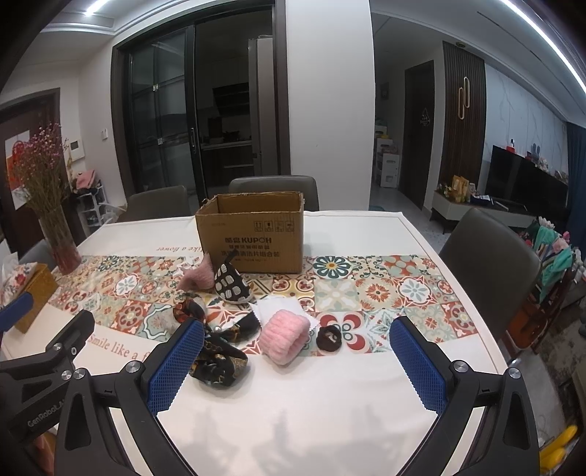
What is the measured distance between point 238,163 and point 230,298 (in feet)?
11.042

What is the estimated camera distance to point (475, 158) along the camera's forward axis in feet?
6.399

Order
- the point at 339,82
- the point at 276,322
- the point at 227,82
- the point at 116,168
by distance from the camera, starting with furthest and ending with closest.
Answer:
the point at 227,82 > the point at 116,168 > the point at 339,82 > the point at 276,322

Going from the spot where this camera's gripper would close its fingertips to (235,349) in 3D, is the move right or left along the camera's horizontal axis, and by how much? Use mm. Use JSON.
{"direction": "left", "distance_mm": 94}

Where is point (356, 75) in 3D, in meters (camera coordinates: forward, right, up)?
(1.134, 0.400, 1.187)

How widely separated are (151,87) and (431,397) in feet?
7.325

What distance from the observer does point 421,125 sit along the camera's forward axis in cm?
243.7

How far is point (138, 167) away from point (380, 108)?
161.20 inches

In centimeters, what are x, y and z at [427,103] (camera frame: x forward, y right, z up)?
(210.3, 172.3, 195.8)

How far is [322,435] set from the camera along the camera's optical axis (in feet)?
0.740

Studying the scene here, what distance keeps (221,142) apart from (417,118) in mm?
3123

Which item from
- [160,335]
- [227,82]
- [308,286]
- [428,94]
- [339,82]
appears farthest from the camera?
[227,82]

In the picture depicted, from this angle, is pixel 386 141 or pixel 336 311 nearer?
pixel 336 311

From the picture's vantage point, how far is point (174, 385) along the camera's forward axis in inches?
2.87

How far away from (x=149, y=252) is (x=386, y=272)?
0.703m

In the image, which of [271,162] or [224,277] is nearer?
[224,277]

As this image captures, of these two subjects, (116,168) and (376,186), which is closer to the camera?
(116,168)

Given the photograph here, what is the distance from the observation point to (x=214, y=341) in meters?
0.305

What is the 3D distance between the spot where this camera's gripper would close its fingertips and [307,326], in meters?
0.219

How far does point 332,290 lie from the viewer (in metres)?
0.470

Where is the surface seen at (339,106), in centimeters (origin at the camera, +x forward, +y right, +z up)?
(127.0, 29.0, 98.1)

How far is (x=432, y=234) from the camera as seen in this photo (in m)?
2.139

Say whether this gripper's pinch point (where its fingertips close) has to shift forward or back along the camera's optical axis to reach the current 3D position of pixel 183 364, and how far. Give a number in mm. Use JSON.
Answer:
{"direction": "back", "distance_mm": 45}

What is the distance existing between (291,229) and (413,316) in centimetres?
30.3

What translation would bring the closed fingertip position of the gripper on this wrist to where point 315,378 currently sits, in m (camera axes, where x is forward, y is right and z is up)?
(0.174, 0.027, -0.155)

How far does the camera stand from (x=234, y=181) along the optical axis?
2.892 feet

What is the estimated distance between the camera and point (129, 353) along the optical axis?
314 mm
